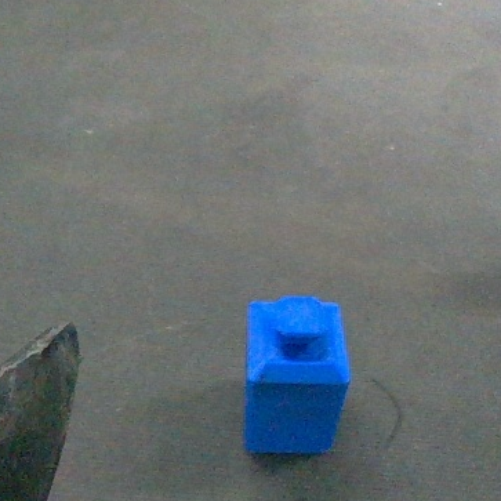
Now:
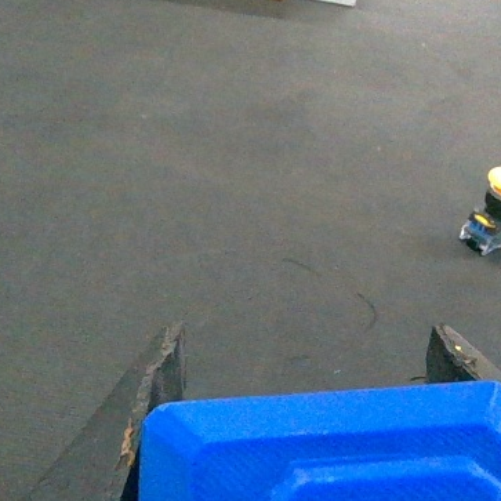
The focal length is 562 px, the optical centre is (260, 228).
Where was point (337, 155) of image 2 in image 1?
[338, 162]
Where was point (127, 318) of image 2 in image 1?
hidden
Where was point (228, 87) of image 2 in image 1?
[200, 82]
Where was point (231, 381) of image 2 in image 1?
out of view
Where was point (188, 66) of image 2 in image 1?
[152, 59]
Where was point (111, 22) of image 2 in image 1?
[62, 12]
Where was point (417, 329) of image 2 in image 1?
[463, 433]
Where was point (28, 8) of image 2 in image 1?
out of view
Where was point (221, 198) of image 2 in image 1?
[184, 241]
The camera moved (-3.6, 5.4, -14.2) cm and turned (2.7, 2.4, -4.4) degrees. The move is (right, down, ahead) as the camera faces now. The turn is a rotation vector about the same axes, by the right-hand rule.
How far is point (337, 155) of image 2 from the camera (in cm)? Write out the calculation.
Same point in image 1: (338, 162)
Lens distortion: small
With the camera's turn undone = (338, 162) rotated by (-2.7, -2.4, 4.4) degrees = (318, 194)
Disparity in y = 194 - 155 = 39 px
Pixels from centre = 194 - 228 = -34 px
Depth = (focal length * move down - pixels from centre * move ahead) / disparity = (562 * 5.4 - (-34) * (-14.2)) / 39 = (3034.8 - 482.8) / 39 = 2552 / 39 = 65.4 cm
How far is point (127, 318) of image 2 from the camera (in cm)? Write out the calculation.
Same point in image 1: hidden, so can't triangulate
Depth ~ 41.9 cm
